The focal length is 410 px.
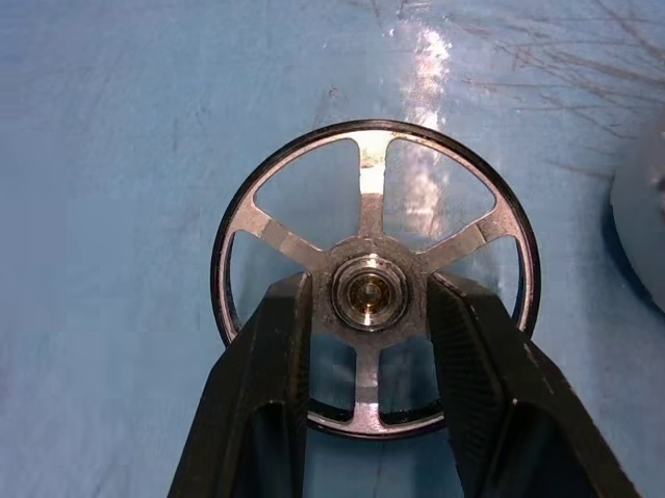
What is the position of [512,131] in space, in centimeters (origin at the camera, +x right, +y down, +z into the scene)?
(6.7, -4.4, 15.1)

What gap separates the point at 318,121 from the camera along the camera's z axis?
6.50 inches

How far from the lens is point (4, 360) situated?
0.492ft

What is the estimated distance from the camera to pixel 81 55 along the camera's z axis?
0.199m

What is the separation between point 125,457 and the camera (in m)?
0.133

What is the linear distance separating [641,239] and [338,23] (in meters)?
0.146

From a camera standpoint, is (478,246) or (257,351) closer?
(257,351)

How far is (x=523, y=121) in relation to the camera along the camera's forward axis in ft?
0.498

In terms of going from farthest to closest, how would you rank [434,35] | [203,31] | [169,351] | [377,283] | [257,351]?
[203,31], [434,35], [169,351], [377,283], [257,351]

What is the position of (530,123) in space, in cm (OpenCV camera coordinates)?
(7.4, -4.7, 15.1)

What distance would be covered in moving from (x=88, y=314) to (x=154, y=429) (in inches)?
2.01

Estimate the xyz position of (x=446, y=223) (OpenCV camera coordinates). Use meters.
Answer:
(0.039, -0.009, 0.140)

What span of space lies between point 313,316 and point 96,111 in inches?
5.90

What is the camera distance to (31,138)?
186 millimetres

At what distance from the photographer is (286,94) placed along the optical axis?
17.2 cm

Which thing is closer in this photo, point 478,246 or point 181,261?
point 478,246

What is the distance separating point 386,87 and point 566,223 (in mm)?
86

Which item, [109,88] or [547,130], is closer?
[547,130]

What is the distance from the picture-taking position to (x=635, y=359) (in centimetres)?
12.4

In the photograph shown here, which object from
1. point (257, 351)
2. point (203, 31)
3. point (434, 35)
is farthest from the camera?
point (203, 31)

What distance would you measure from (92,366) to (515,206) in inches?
6.08

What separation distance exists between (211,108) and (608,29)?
164 millimetres

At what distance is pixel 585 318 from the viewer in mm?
129
